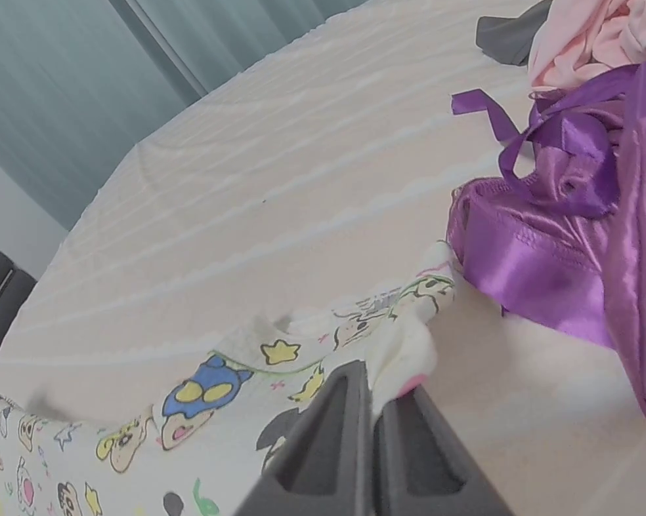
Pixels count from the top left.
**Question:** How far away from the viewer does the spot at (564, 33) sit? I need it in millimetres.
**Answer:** The camera is 156mm from the spot at (564, 33).

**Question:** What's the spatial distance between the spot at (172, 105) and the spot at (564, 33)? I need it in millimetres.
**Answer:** Around 1585mm, point to point.

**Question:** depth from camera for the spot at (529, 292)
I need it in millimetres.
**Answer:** Close to 132mm.

